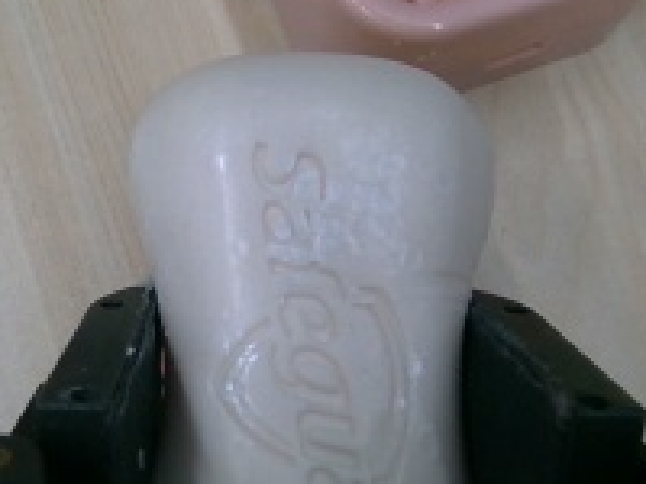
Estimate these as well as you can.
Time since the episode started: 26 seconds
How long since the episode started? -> 26 seconds
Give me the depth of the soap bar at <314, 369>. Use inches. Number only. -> 3.0
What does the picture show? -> A white Safeguard soap bar sits between two black gripper jaws over a light wood-grain surface, with a pink object behind it.
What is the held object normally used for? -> It is used for washing hands and skin.
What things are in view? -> A white soap bar, black gripper jaws, a glossy pink object and a light wood-grain surface are in view.
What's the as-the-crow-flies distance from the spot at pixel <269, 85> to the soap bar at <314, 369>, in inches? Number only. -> 1.3
